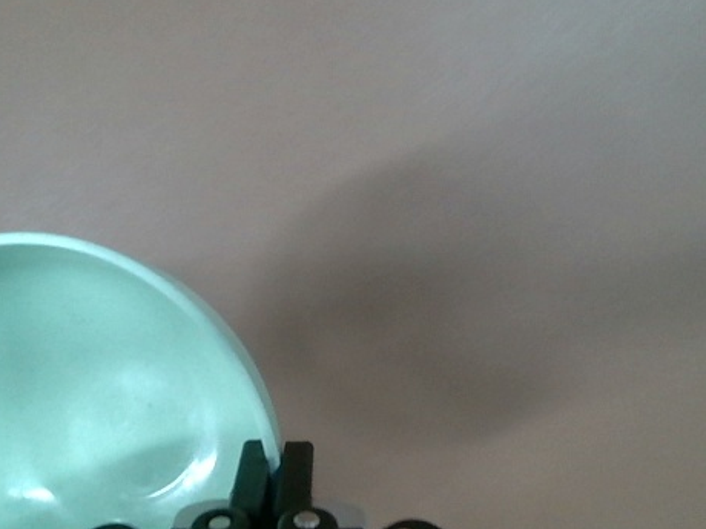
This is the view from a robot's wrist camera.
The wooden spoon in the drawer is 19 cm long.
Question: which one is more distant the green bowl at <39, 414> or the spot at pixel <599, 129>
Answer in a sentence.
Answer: Between the green bowl at <39, 414> and the spot at pixel <599, 129>, the more distant from the lens is the spot at pixel <599, 129>.

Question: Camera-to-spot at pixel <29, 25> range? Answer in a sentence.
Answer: The spot at pixel <29, 25> is at a depth of 10.8 inches.

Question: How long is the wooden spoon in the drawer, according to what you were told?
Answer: The wooden spoon is 19 cm long.

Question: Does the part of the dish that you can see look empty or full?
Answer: Empty

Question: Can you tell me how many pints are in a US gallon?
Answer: Eight pints

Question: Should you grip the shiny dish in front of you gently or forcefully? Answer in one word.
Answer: Gently

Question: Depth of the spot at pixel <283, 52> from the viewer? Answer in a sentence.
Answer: The spot at pixel <283, 52> is at a depth of 10.4 inches.

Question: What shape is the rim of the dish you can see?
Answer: Curved, like a circle

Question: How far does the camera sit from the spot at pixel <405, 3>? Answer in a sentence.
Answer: Along the camera's viewing axis, the spot at pixel <405, 3> is 10.1 inches out.

